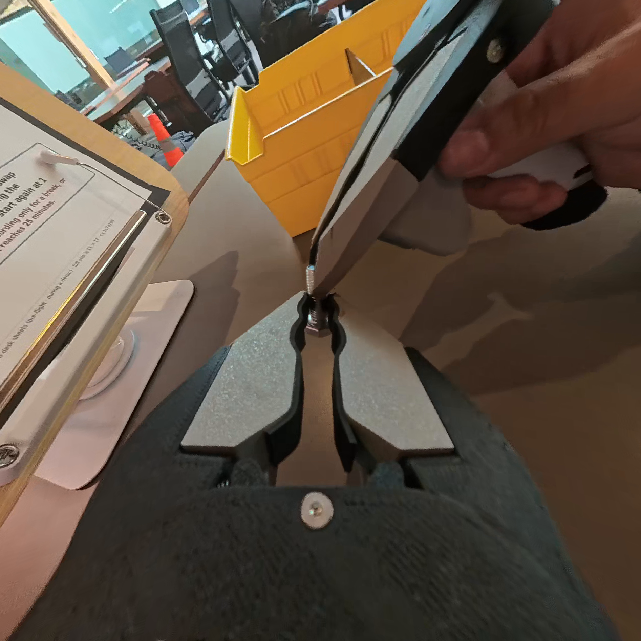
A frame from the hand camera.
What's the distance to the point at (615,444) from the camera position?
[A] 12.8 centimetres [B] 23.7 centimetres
[A]
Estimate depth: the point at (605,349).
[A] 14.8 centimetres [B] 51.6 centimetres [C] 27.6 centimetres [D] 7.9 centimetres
[A]
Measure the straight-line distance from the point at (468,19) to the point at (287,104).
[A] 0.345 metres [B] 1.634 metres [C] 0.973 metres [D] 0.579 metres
[A]
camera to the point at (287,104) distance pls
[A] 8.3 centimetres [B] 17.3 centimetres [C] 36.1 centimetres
[C]
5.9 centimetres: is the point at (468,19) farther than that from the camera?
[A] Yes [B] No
[A]
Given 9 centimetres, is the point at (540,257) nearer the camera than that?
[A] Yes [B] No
[B]
